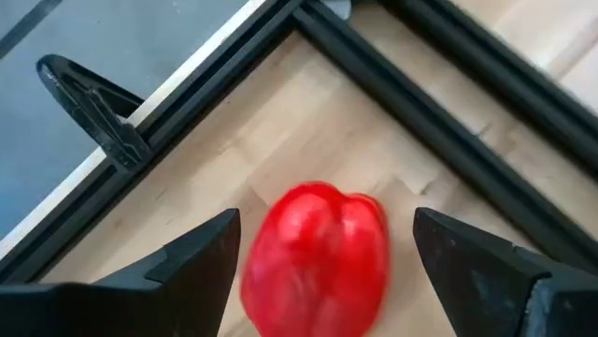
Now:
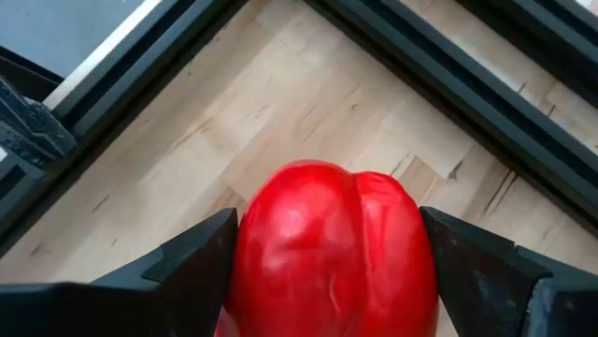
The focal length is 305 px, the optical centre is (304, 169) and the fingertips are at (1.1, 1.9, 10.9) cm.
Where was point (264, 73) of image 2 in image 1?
[284, 105]
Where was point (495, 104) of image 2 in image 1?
[458, 143]
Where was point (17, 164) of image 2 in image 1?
[112, 163]
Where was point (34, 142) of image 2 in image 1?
[124, 150]
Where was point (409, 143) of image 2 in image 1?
[390, 165]
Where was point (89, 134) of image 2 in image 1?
[159, 144]
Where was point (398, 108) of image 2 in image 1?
[384, 136]
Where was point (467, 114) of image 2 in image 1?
[436, 148]
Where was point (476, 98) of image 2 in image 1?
[443, 138]
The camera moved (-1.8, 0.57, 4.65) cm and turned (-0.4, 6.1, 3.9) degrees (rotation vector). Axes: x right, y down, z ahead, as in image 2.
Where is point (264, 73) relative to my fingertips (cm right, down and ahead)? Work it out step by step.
In image 1: (284, 105)
Lens distortion: small
Without the rotation = (284, 105) rotated by (0.4, -6.1, -3.9) degrees = (247, 105)
Shift in y = 105 - 73 = 32 px
Pixels from centre = 105 - 169 = -64 px
Depth = (focal length × move down - pixels from centre × move ahead) / shift = (305 × 0.57 - (-64) × 4.65) / 32 = (173.85 - (-297.6)) / 32 = 471.45 / 32 = 14.7 cm
Right of the camera = (x - centre x) × depth / focal length = (264 - 304) × 14.7 / 305 = -1.9 cm
Down from the camera = (y - centre y) × depth / focal length = (73 - 169) × 14.7 / 305 = -4.6 cm
From the fingertips = (right, down, depth) - fingertips = (-1.9, -4.6, 14.7) - (1.1, 1.9, 10.9) = (-3.0, -6.5, 3.8) cm
If I closed now, would that point be between the fingertips? no
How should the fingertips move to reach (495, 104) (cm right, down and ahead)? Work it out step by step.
In image 1: (458, 143)
Lens distortion: small
Without the rotation = (458, 143) rotated by (0.4, -6.1, -3.9) degrees = (417, 133)
Shift in x = 417 - 495 = -78 px
Pixels from centre = 417 - 304 = 113 px
Depth = (focal length × move right - pixels from centre × move ahead) / shift = (305 × (-1.8) - 113 × 4.65) / (-78) = (-549 - 525.45) / (-78) = -1074.45 / (-78) = 13.8 cm
Right of the camera = (x - centre x) × depth / focal length = (495 - 304) × 13.8 / 305 = 8.6 cm
Down from the camera = (y - centre y) × depth / focal length = (104 - 169) × 13.8 / 305 = -2.9 cm
From the fingertips = (right, down, depth) - fingertips = (8.6, -2.9, 13.8) - (1.1, 1.9, 10.9) = (7.5, -4.8, 2.9) cm
If I closed now, would that point be between the fingertips? no
